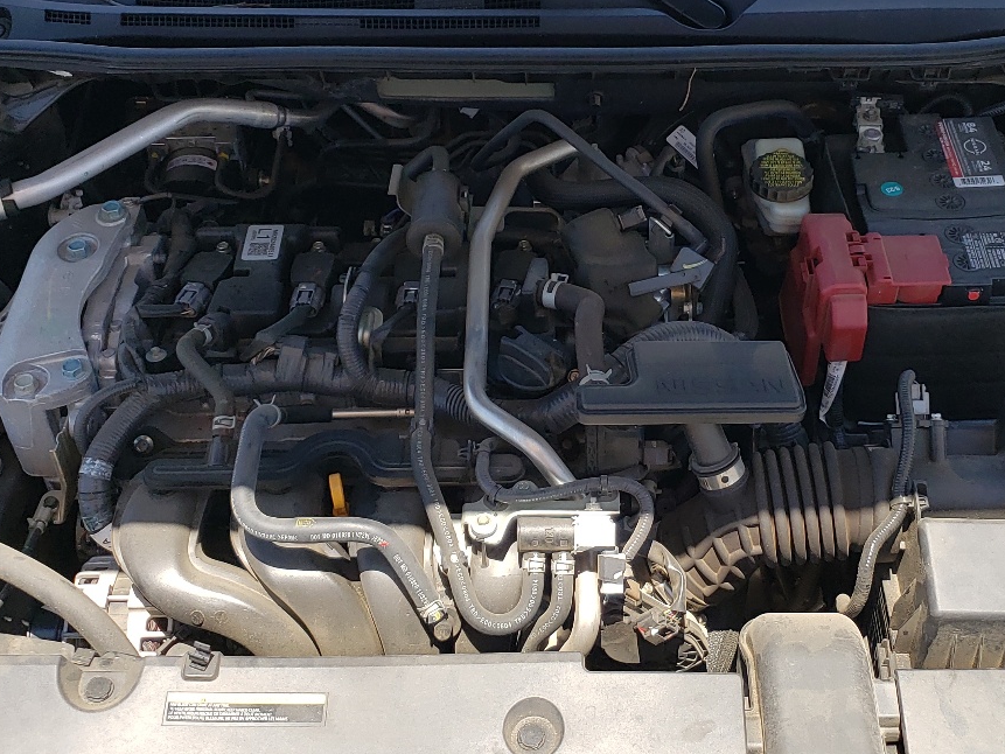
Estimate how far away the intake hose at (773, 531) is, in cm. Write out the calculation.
Opposite edges: (656, 536), (895, 457)
Real span ≈ 20.0 cm
Span in the image = √((895 - 656)² + (536 - 457)²) = 252 px
Focal length ≈ 1400 px
Distance from the camera = focal length × real span / span in the image = 1400 × 20.0 / 252 = 111.1 cm
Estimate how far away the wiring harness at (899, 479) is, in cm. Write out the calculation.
Opposite edges: (915, 376), (847, 616)
Real span ≈ 20.4 cm
Span in the image = √((915 - 847)² + (616 - 376)²) = 249 px
Distance from the camera = focal length × real span / span in the image = 1400 × 20.4 / 249 = 114.7 cm
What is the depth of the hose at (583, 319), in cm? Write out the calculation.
Opposite edges: (549, 278), (600, 372)
Real span ≈ 9.2 cm
Span in the image = √((600 - 549)² + (372 - 278)²) = 107 px
Distance from the camera = focal length × real span / span in the image = 1400 × 9.2 / 107 = 120.4 cm
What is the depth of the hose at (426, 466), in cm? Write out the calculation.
Opposite edges: (423, 243), (538, 611)
Real span ≈ 30.1 cm
Span in the image = √((538 - 423)² + (611 - 243)²) = 386 px
Distance from the camera = focal length × real span / span in the image = 1400 × 30.1 / 386 = 109.2 cm
